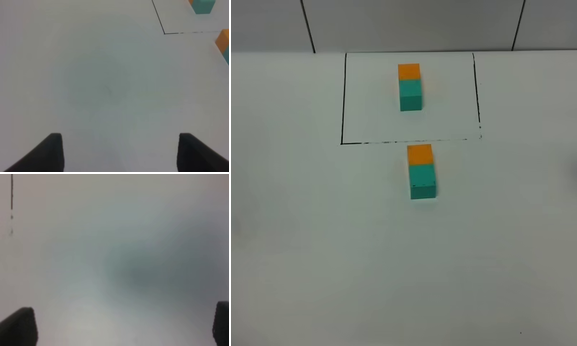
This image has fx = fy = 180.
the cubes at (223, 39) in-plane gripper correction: 235 mm to the right; 11 mm up
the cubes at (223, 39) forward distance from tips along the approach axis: 304 mm
